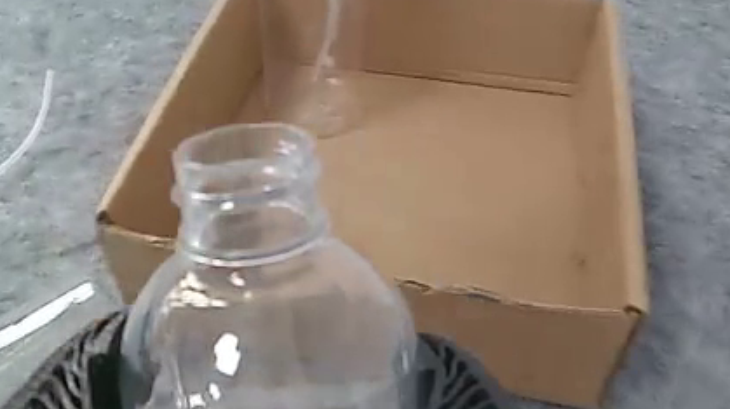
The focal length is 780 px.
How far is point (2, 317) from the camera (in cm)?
27.2
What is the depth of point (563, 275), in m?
0.276
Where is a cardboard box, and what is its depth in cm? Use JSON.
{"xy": [485, 178], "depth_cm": 31.2}
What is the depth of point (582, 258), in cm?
27.6
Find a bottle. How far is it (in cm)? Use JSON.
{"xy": [267, 388], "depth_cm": 10.8}
